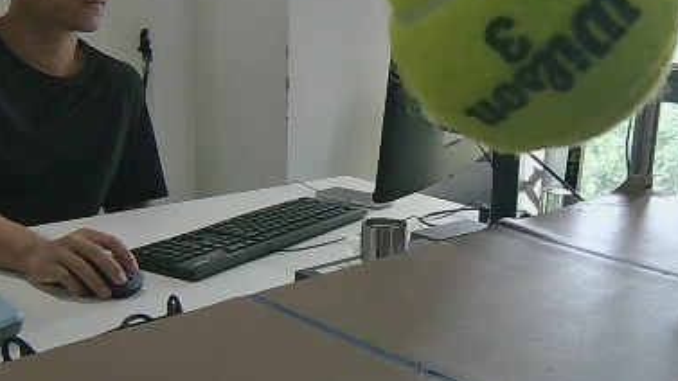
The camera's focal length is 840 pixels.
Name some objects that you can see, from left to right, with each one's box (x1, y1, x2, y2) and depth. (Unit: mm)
1. black keyboard: [133, 198, 365, 280], 1188 mm
2. silver metal cup: [361, 217, 406, 261], 1008 mm

